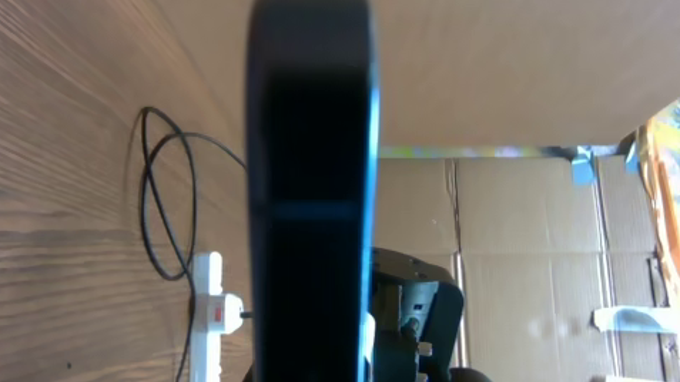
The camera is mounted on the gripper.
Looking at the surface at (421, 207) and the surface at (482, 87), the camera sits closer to the surface at (482, 87).
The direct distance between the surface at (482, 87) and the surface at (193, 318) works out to 55.4 cm.
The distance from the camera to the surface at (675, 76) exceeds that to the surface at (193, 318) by 13.6 cm.
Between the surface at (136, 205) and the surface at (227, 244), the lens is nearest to the surface at (136, 205).
